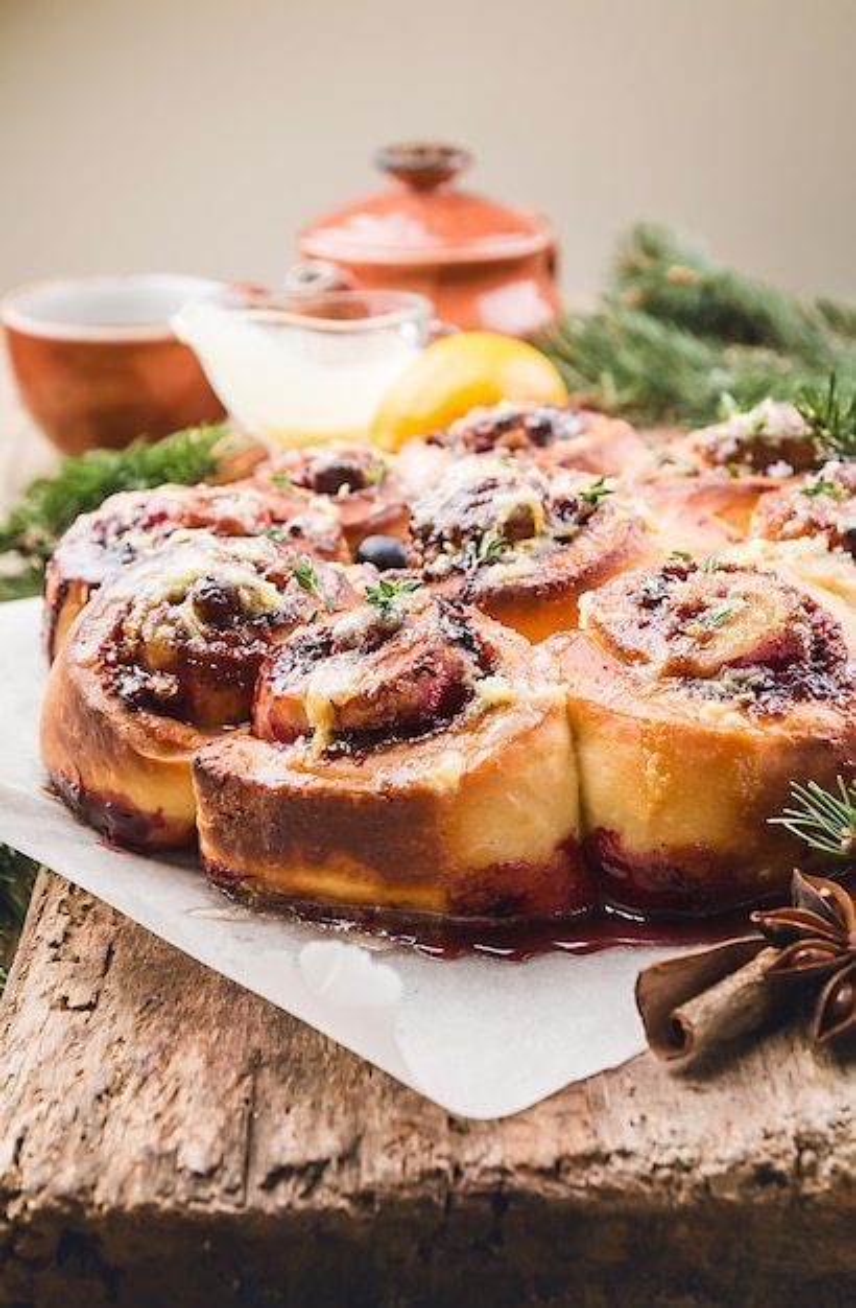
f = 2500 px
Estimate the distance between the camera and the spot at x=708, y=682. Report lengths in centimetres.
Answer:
62.3
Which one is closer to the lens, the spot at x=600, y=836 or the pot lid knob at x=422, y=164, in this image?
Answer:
spot at x=600, y=836
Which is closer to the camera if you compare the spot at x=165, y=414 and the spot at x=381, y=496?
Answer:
spot at x=381, y=496
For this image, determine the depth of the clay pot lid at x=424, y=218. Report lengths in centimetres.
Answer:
99.6
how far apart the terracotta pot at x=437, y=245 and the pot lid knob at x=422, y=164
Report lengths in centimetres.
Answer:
3.6
